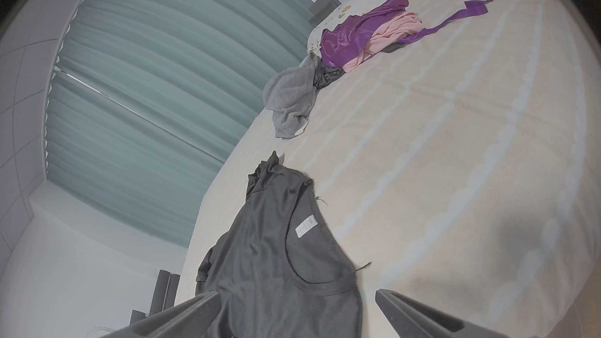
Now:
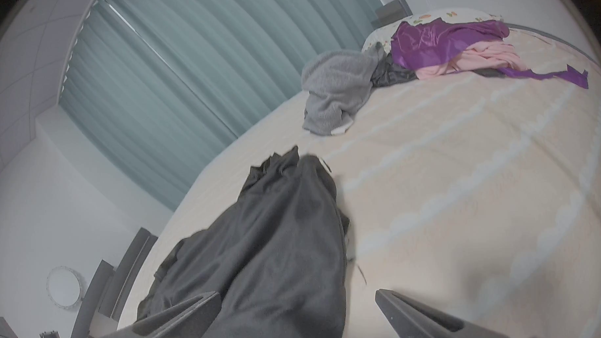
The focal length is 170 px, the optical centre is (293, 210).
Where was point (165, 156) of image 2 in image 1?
[164, 198]
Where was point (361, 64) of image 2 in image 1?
[302, 77]
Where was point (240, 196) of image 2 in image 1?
[246, 198]
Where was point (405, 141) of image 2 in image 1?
[336, 125]
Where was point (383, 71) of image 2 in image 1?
[320, 74]
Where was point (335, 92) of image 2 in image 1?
[289, 105]
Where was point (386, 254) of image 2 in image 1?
[332, 187]
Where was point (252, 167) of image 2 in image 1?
[249, 175]
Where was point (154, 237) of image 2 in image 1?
[175, 275]
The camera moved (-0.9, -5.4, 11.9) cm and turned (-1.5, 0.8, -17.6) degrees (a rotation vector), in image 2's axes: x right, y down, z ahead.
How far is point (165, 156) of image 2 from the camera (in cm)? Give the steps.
In image 1: (164, 198)
Lens distortion: too large to triangulate
Depth by eye ≈ 159.3 cm
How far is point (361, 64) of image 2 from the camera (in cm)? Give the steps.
In image 1: (302, 77)
Lens distortion: too large to triangulate
Depth by eye ≈ 27.6 cm
